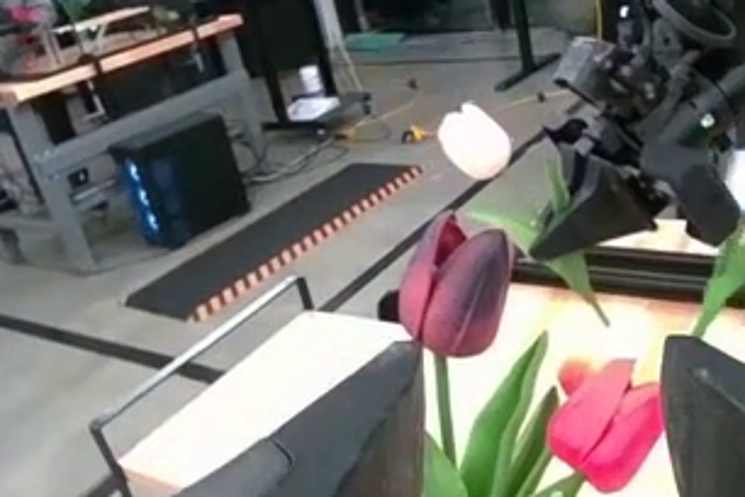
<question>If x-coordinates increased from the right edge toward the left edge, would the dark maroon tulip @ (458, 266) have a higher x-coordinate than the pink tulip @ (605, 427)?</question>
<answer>Yes.</answer>
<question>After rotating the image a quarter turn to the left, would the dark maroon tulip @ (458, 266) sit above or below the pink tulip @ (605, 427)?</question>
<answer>Below.</answer>
